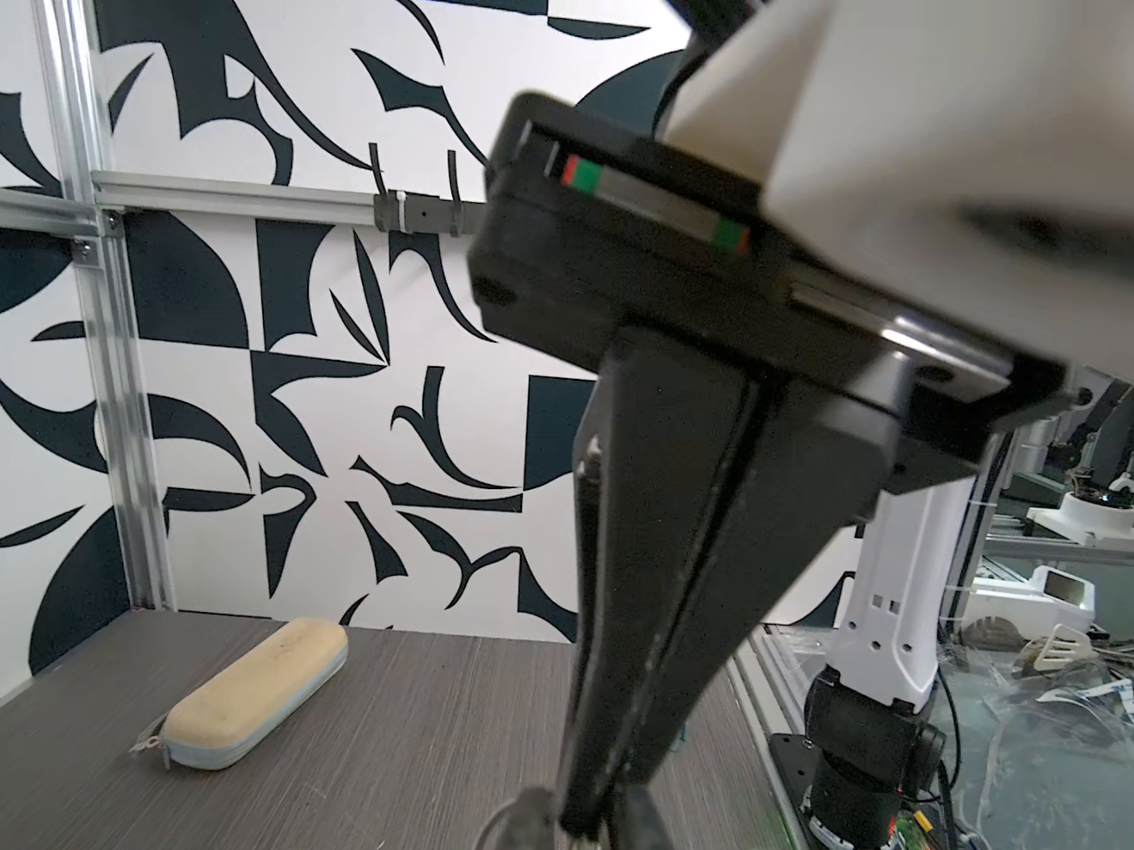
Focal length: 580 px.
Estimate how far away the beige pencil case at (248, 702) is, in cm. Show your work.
True span: about 7.0 cm
Edge pixels: (223, 670), (270, 730)
Span in the image = sqrt((270 - 223)^2 + (730 - 670)^2) = 76 px
Depth = focal length * true span / span in the image = 580 * 7.0 / 76 = 53.4 cm
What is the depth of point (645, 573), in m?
0.088
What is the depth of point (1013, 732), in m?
0.601
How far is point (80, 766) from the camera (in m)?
0.476
